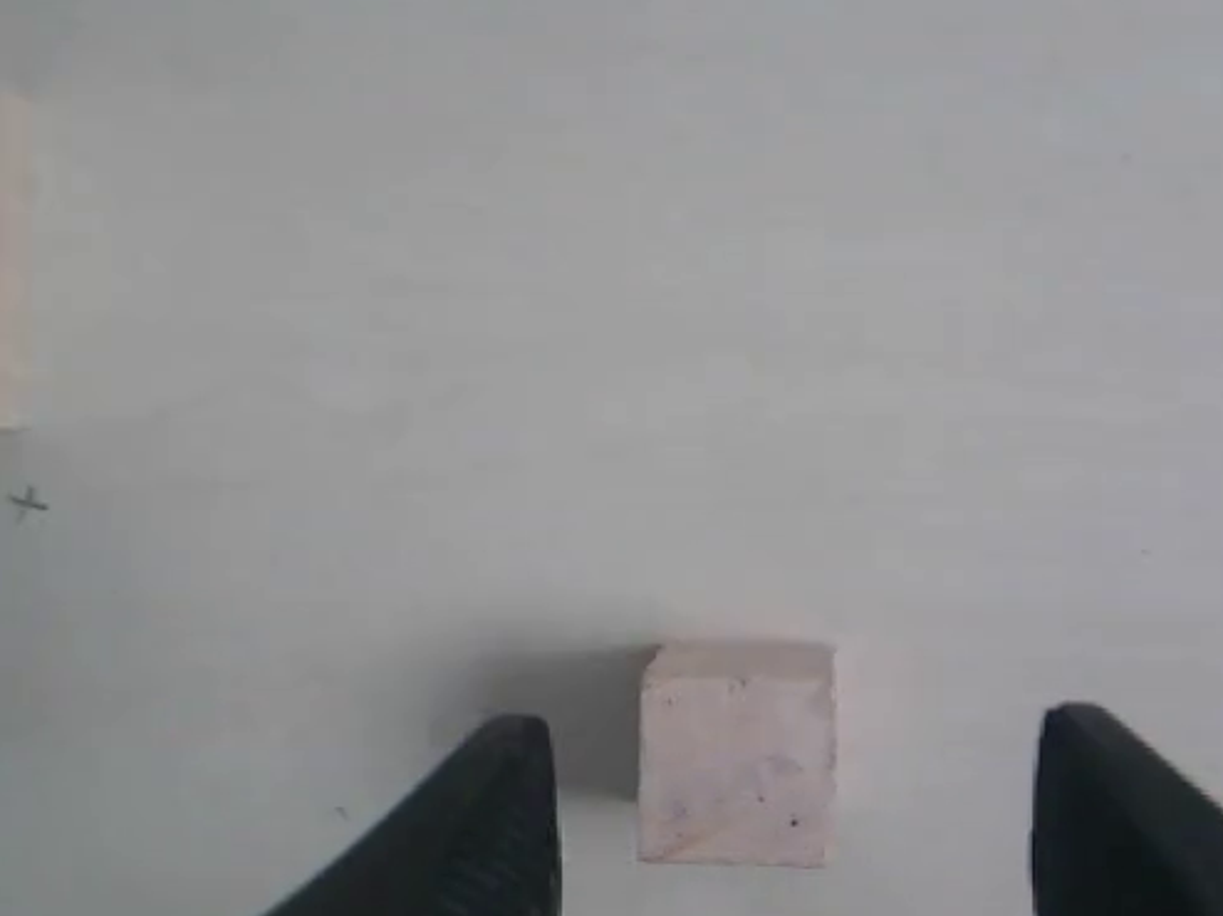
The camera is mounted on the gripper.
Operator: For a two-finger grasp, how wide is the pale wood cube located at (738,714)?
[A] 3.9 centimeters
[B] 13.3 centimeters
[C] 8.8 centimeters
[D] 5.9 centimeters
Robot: [A]
